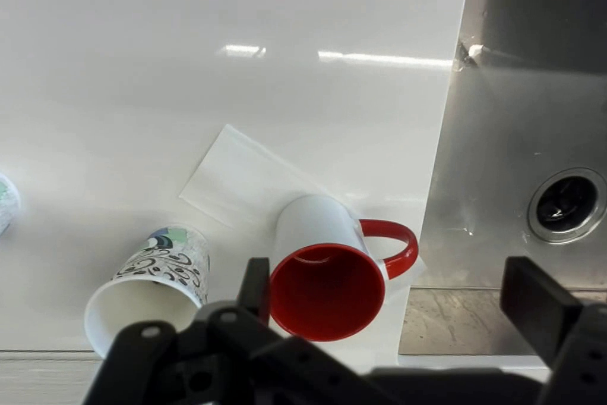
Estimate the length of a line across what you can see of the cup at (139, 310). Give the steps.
Actual size ≈ 12.5 cm
Opposite edges: (98, 353), (206, 241)
Size in pixels = √((206 − 98)² + (353 − 241)²) = 156 px
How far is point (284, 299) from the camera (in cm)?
34.1
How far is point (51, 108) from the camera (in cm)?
35.0
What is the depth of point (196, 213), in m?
0.396
